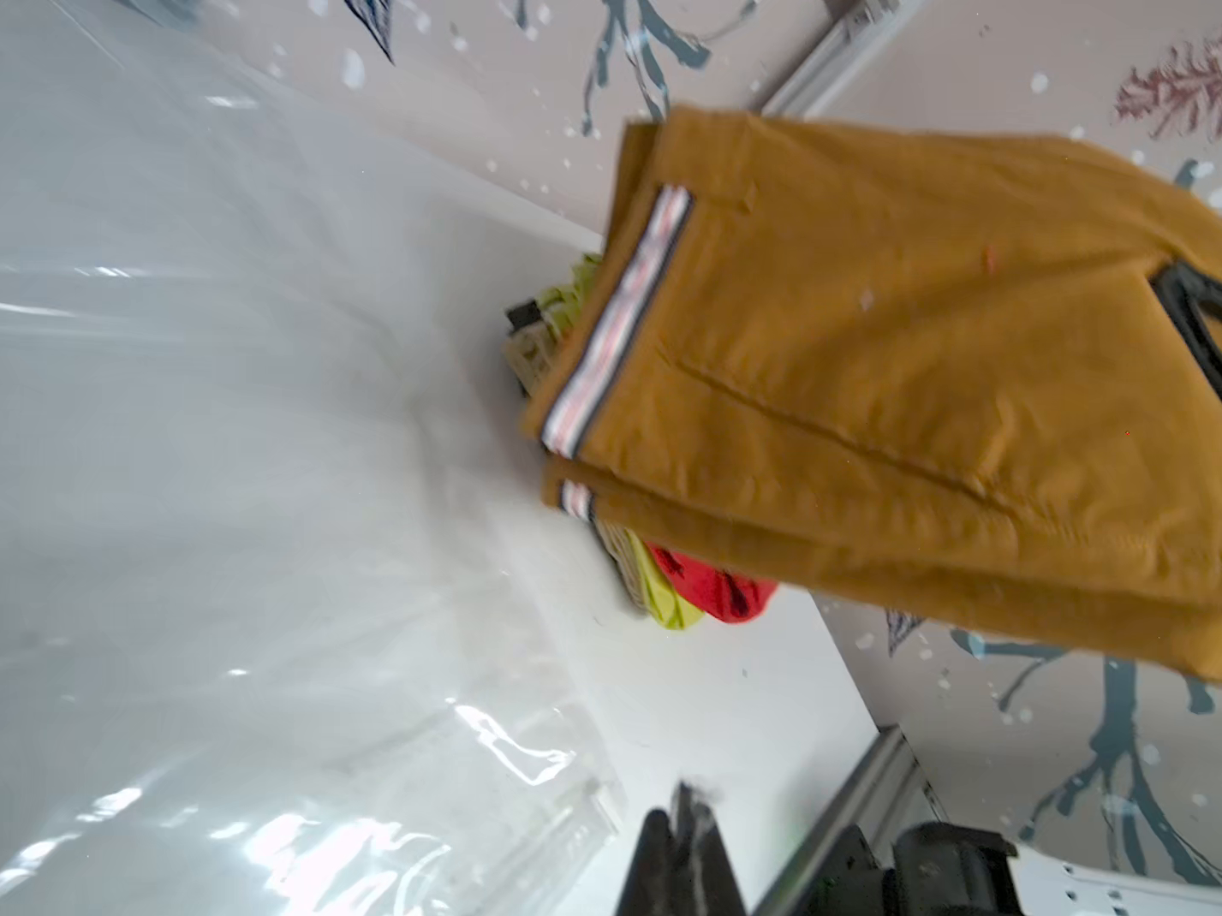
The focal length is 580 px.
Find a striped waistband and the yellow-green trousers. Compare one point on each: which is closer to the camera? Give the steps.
Striped waistband: pixel (628, 302), depth ~ 25.0 cm
Yellow-green trousers: pixel (662, 605), depth ~ 44.3 cm
Depths: 25.0 < 44.3
Closer to the camera: striped waistband
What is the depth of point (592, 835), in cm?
35.9
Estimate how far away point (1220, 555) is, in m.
0.18
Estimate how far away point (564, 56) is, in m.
0.62
